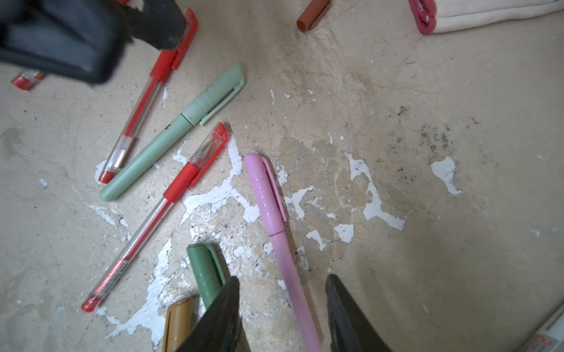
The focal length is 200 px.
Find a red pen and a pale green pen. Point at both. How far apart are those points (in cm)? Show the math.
Red pen: pixel (210, 148), depth ≈ 15.1 cm
Pale green pen: pixel (224, 88), depth ≈ 15.5 cm
Offset across the image ≈ 4.5 cm
Depth offset = 15.5 - 15.1 = 0.4 cm
Distance = sqrt(offset across the image^2 + depth offset^2) = sqrt(4.5^2 + 0.4^2) = 4.5 cm
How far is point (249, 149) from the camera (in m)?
0.159
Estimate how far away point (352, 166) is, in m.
0.161
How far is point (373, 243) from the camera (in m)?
0.152
